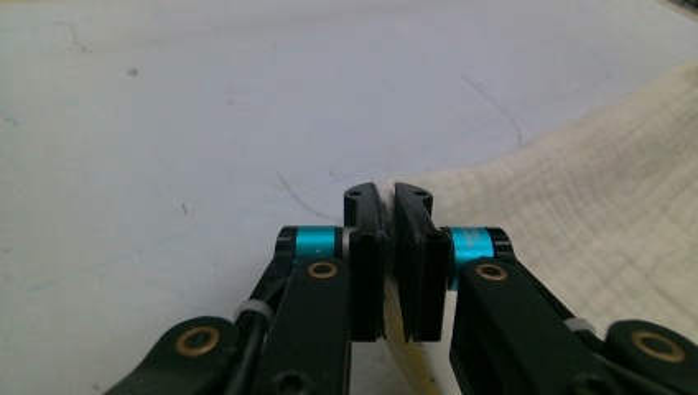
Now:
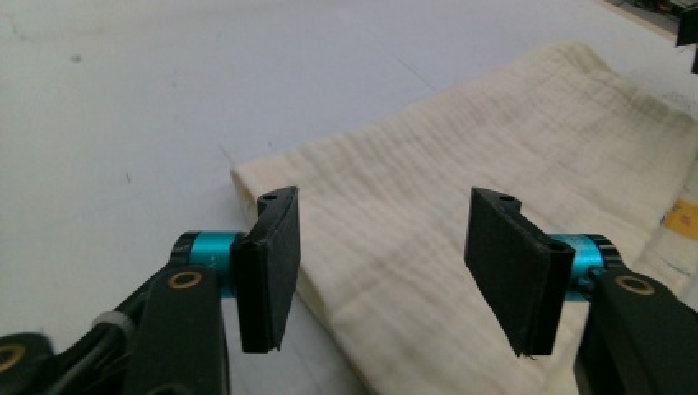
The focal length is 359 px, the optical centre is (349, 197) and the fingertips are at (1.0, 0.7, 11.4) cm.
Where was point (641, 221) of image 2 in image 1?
out of view
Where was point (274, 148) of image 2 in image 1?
[335, 179]
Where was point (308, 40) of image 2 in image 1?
[366, 53]
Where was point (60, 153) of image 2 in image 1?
[116, 178]
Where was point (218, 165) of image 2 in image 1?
[277, 197]
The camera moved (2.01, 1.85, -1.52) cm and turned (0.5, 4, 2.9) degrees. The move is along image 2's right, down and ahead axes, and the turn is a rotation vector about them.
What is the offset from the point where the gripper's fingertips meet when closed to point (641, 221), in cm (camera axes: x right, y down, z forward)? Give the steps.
In image 1: out of view, so can't triangulate
Depth ≈ 19.1 cm
Right of the camera ≈ 15.7 cm
Down from the camera ≈ 1.3 cm
From the fingertips = (right, down, depth) - fingertips = (15.7, 1.3, 19.1) - (1.0, 0.7, 11.4) = (14.7, 0.6, 7.7) cm
Between the fingers? no
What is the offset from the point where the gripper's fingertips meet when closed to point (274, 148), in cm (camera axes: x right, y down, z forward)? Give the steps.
In image 1: (335, 179)
Lens distortion: small
With the camera's turn undone = (335, 179) rotated by (-0.5, -4, -2.9) degrees = (309, 183)
Disparity in x = 309 - 274 = 35 px
Pixels from centre = 309 - 349 = -40 px
Depth = (focal length * move right - pixels from centre * move ahead) / disparity = (359 * 2.01 - (-40) * (-1.52)) / 35 = (721.59 - 60.8) / 35 = 660.79 / 35 = 18.9 cm
Right of the camera = (x - centre x) * depth / focal length = (274 - 349) * 18.9 / 359 = -3.9 cm
Down from the camera = (y - centre y) * depth / focal length = (148 - 197) * 18.9 / 359 = -2.6 cm
From the fingertips = (right, down, depth) - fingertips = (-3.9, -2.6, 18.9) - (1.0, 0.7, 11.4) = (-4.9, -3.3, 7.5) cm
Between the fingers? no
